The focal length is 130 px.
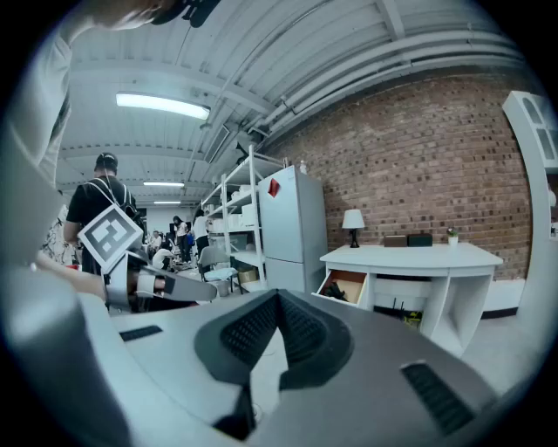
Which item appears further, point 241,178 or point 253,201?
point 241,178

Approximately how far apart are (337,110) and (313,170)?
876 millimetres

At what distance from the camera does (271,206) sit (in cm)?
130.9

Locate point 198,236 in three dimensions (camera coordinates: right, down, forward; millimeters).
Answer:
(-1601, 255, 2309)

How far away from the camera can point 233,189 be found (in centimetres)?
241.9

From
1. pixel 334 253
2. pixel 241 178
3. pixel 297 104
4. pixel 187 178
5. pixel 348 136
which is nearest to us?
pixel 334 253

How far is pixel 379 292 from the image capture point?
1.04 m

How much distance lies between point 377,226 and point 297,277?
0.94 metres

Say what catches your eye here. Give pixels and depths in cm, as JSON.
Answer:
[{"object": "drawer", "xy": [342, 286], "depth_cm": 92.1}]

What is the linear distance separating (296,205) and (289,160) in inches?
46.56

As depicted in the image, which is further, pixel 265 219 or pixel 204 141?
pixel 204 141

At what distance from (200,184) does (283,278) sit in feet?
14.60

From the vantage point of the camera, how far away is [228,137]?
2028 mm

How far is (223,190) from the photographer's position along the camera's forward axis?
2.15 metres

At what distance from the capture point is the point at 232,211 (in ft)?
7.45

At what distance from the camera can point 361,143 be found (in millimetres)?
1181

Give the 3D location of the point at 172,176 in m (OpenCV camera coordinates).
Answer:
(-3.479, -1.481, 3.390)

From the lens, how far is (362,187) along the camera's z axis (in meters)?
1.24
